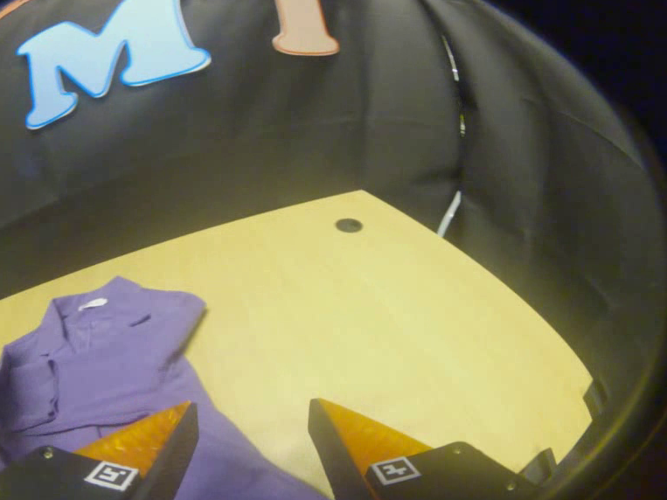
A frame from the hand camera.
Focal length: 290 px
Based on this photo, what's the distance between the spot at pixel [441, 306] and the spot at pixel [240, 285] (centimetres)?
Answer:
approx. 30.0 cm
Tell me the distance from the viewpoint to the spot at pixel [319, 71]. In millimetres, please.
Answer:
approx. 480 mm
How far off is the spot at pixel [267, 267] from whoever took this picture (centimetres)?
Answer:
approx. 44.4 cm
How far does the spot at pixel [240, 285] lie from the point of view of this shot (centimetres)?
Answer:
approx. 40.3 cm
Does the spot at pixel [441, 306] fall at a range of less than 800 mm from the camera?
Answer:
yes
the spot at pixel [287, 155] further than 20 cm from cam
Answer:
yes
